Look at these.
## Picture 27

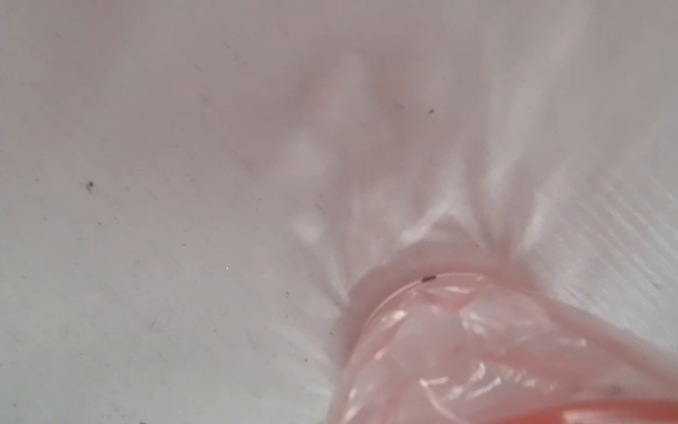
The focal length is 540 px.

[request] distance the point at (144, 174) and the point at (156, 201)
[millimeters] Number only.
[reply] 8
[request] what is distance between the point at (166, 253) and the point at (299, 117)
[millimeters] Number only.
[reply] 53
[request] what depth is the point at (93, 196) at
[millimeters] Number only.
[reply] 150
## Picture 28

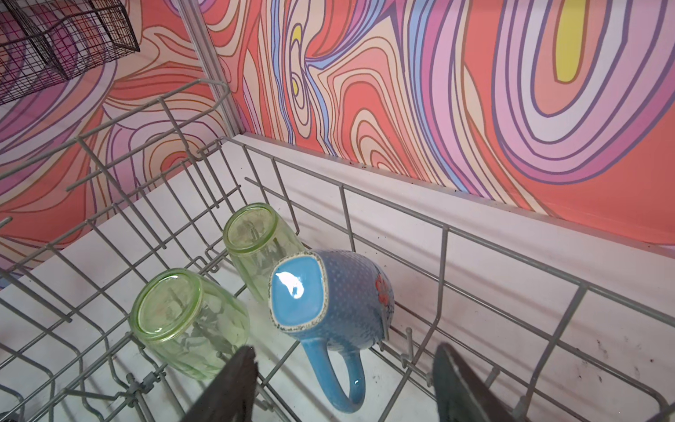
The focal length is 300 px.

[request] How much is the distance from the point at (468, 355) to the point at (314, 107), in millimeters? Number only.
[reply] 517
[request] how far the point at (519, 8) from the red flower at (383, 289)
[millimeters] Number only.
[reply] 353
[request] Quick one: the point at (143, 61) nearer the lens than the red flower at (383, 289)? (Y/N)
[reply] N.
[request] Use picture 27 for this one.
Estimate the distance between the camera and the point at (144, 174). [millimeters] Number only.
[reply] 149
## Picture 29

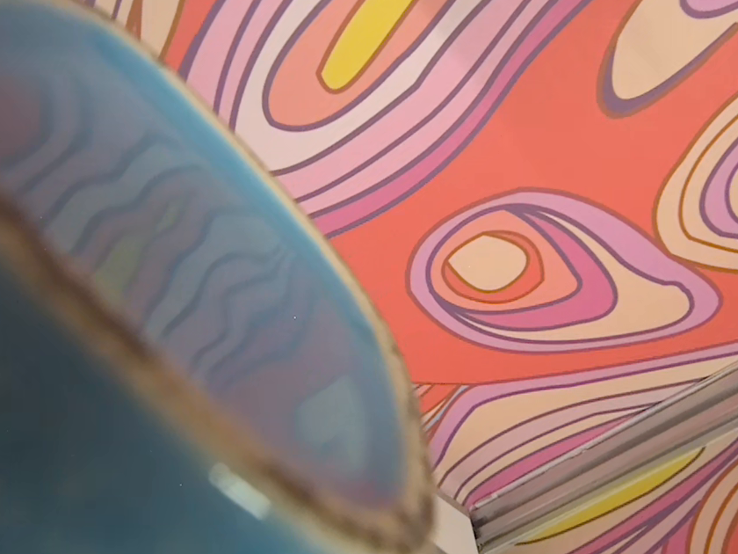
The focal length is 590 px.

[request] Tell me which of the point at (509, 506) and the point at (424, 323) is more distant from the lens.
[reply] point at (509, 506)
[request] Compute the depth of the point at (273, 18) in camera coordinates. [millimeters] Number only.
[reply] 361
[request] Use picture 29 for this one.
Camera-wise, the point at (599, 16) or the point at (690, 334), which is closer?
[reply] point at (599, 16)
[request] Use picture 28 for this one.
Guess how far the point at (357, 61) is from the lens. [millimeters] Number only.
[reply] 514
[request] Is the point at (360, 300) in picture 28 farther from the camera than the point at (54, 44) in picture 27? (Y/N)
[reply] Y.
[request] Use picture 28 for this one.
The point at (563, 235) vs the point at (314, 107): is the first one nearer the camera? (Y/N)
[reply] Y.
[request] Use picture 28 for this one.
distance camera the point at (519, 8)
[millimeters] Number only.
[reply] 340
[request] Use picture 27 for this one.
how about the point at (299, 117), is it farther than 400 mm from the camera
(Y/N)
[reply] N.
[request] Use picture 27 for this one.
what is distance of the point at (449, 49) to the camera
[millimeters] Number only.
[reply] 144
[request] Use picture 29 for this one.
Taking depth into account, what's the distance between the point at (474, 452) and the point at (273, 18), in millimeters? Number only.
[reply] 440
